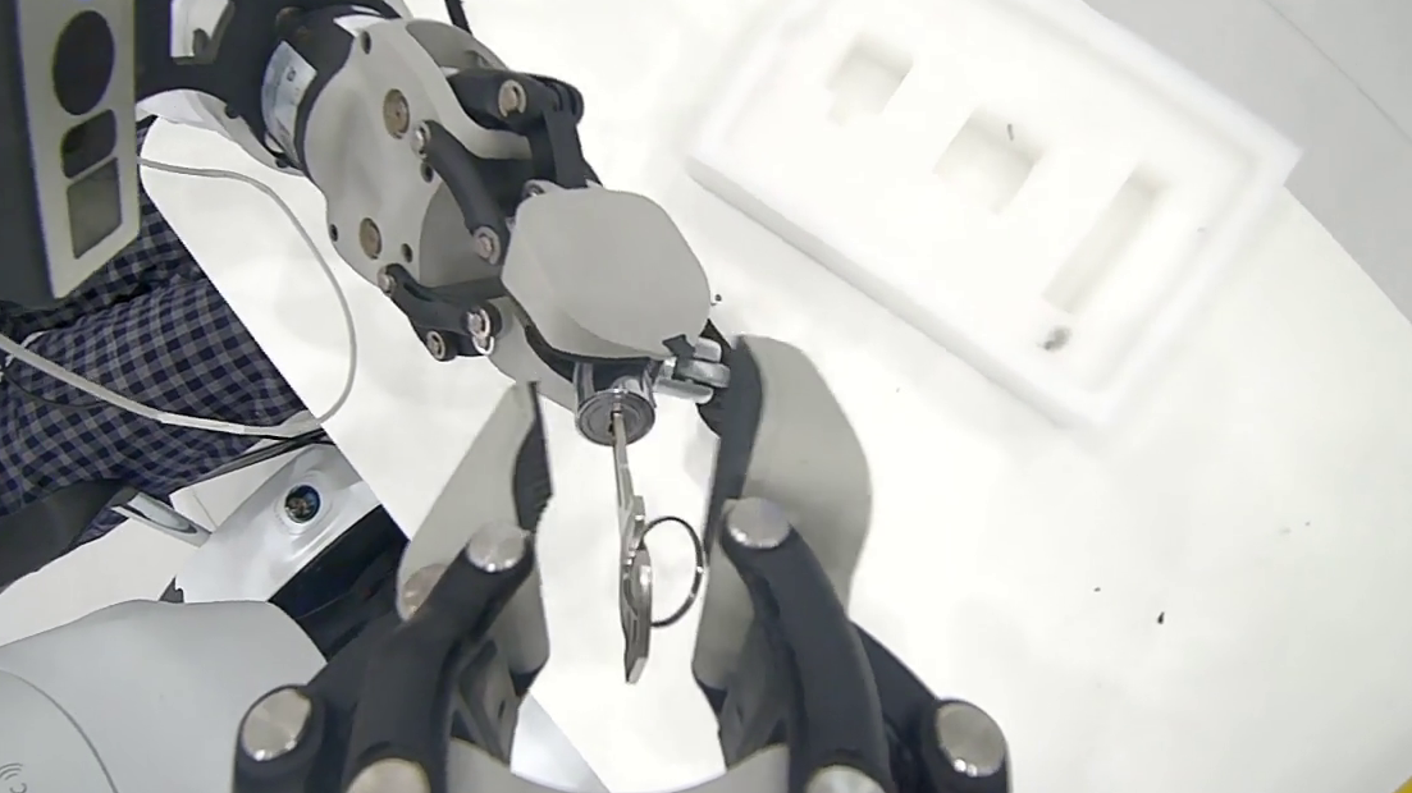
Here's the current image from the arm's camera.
**Question:** Width across the white foam tray at pixel (994, 172), please. In centimetres, please. Answer in a sentence.
**Answer:** The white foam tray at pixel (994, 172) is roughly 22.3 cm across.

**Question:** Need to know how long the white foam tray at pixel (994, 172) is before moving on. In centimetres, please. Answer in a sentence.
**Answer:** The real-world length of the white foam tray at pixel (994, 172) comes to approximately 32.3 cm.

